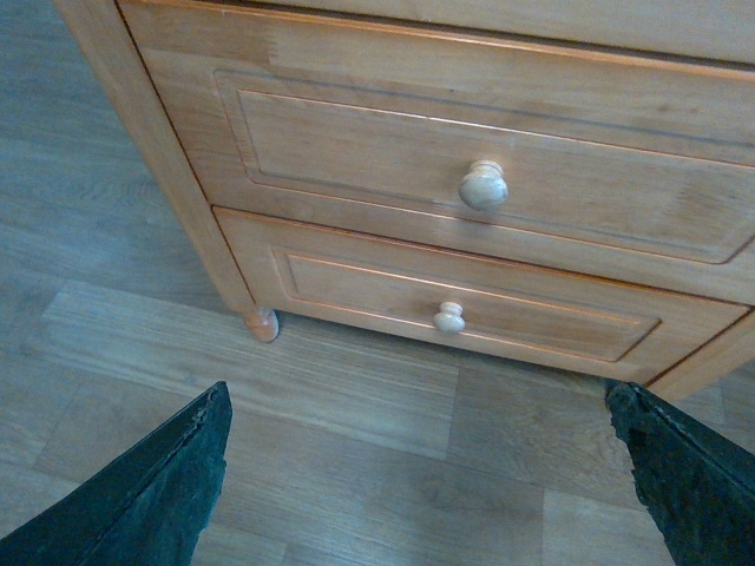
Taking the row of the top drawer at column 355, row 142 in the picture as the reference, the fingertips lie below it.
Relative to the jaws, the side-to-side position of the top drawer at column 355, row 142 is 0.021 metres left.
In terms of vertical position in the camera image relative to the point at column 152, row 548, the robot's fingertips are further up.
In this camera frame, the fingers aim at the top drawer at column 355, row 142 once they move up.
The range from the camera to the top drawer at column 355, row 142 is 0.253 metres.
